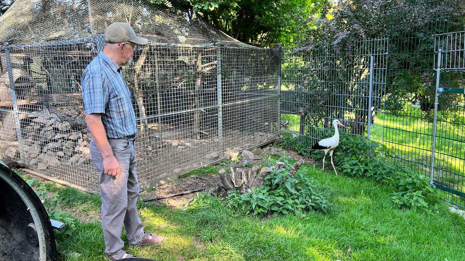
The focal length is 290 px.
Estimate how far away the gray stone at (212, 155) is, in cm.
605.1
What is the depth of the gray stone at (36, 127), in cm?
542.2
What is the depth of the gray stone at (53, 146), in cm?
525.4
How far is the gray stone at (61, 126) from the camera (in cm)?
501.2
